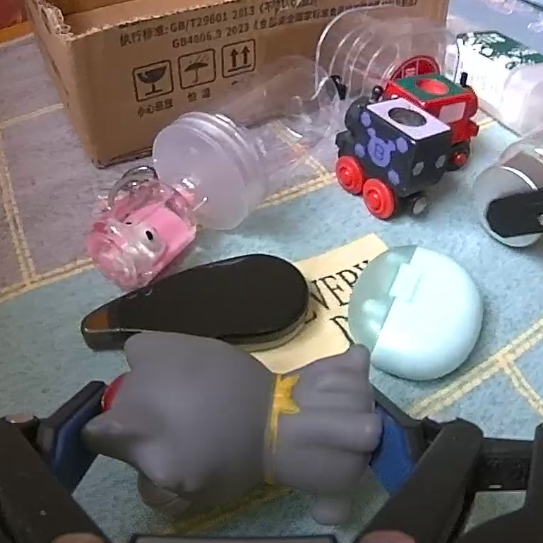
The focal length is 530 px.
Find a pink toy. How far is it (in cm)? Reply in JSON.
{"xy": [142, 228], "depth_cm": 19.9}
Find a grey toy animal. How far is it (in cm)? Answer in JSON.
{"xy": [205, 426], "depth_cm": 11.6}
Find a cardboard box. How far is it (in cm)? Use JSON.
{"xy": [146, 27], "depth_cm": 22.1}
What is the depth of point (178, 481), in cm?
11.2
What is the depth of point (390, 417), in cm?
11.8
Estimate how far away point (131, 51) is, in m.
0.23
